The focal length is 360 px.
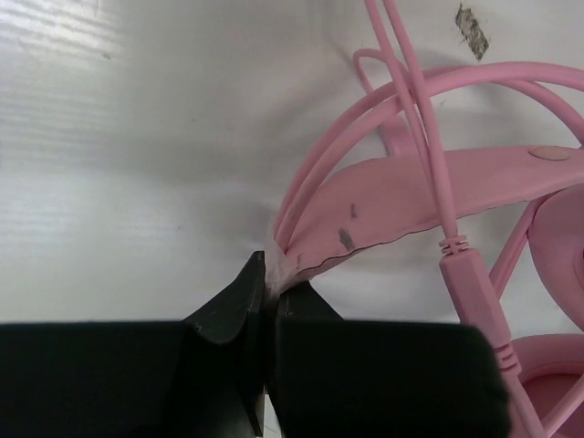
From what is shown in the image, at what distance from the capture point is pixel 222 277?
205 mm

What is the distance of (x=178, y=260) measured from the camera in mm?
191

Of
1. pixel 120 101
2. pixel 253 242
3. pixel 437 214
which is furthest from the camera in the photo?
pixel 253 242

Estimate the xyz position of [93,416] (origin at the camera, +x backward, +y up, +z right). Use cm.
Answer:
(-2.9, -1.6, -1.6)

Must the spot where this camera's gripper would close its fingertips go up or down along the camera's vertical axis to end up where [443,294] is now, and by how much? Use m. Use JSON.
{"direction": "down", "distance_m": 0.040}

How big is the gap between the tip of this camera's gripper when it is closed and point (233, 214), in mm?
51

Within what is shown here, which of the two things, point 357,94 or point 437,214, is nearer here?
point 437,214

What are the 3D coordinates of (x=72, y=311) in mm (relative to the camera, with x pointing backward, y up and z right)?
(-183, -46, -113)

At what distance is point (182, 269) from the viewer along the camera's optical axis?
0.637 ft

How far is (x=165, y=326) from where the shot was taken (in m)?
0.038

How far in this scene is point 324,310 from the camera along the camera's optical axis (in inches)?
3.44

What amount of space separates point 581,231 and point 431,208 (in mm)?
85

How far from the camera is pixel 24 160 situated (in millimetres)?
146

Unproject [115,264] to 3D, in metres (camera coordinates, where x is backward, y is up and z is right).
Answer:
(-0.180, -0.021, -0.089)

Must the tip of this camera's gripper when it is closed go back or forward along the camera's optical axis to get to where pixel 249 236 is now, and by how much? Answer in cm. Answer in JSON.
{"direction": "forward", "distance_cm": 5.0}

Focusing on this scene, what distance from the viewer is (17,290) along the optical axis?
16.9 centimetres

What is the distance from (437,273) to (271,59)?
19.5 centimetres

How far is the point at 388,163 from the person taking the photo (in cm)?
12.6

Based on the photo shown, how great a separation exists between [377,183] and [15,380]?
4.20 inches

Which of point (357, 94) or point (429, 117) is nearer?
point (429, 117)

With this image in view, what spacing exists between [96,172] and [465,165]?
149 millimetres

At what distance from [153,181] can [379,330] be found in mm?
155

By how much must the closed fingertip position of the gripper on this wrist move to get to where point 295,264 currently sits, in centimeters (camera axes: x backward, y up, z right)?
(4.1, 0.4, 0.7)

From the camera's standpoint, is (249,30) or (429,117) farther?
(249,30)

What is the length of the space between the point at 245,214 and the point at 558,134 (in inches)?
8.75

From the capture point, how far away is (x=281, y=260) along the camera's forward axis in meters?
0.112

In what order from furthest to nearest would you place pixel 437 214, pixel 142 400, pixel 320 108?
pixel 320 108, pixel 437 214, pixel 142 400
